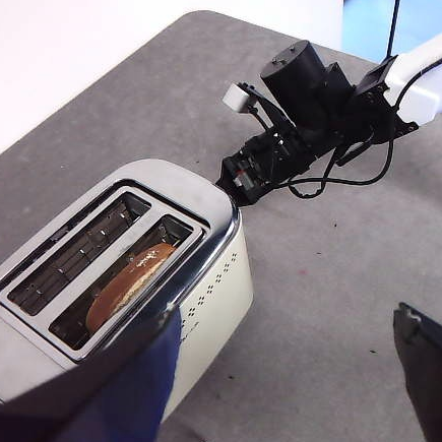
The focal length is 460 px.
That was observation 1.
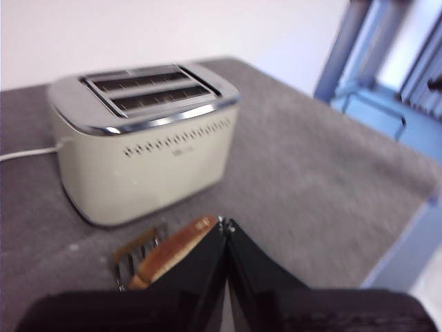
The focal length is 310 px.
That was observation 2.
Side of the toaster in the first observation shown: left.
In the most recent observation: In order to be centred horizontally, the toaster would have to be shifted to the right.
